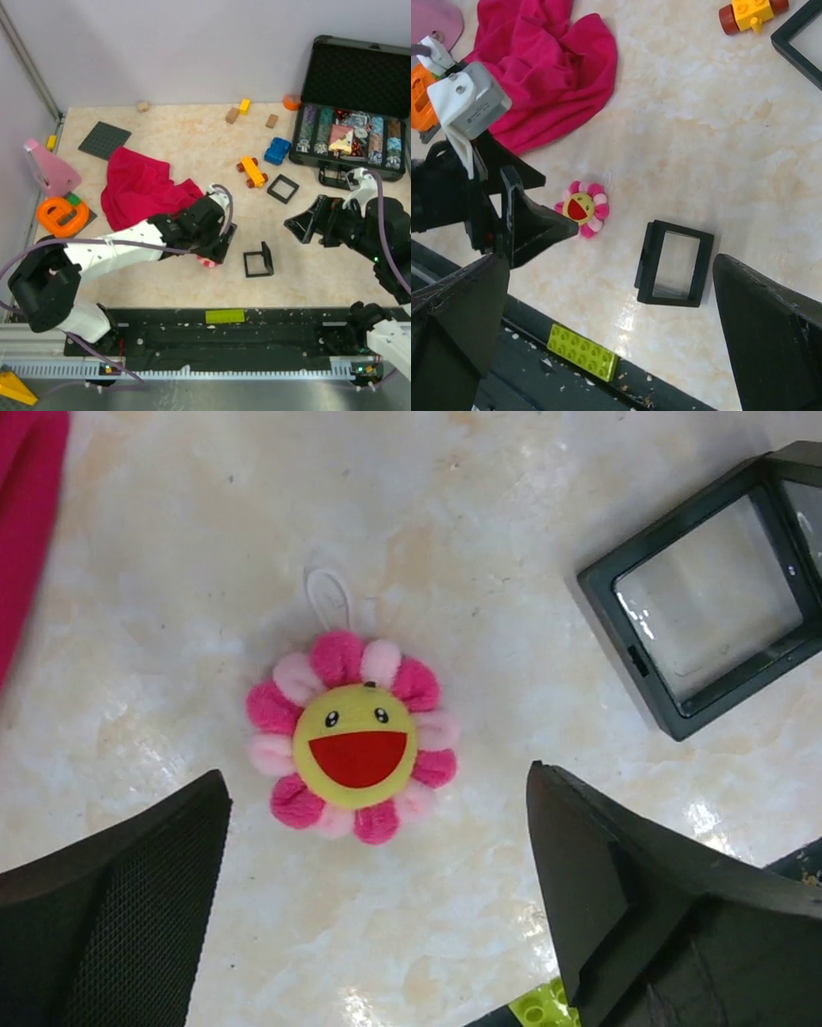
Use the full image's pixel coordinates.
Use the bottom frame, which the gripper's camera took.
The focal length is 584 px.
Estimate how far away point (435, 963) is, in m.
0.23
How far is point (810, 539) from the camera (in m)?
0.18
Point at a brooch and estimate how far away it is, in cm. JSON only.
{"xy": [353, 742], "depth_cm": 18.2}
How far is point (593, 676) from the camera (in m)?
0.20
